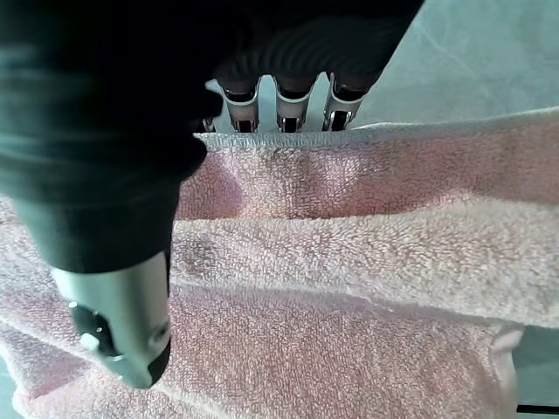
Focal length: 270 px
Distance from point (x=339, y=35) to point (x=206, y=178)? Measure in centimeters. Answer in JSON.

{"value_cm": 8.8}

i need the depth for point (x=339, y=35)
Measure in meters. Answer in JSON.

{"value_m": 0.065}

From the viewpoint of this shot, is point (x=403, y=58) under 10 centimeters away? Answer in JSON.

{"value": false}

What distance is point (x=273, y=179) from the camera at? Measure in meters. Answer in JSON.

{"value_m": 0.127}

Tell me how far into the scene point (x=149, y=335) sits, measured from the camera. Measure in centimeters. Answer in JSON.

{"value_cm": 7.5}

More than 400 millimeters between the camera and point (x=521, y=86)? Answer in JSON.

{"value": false}

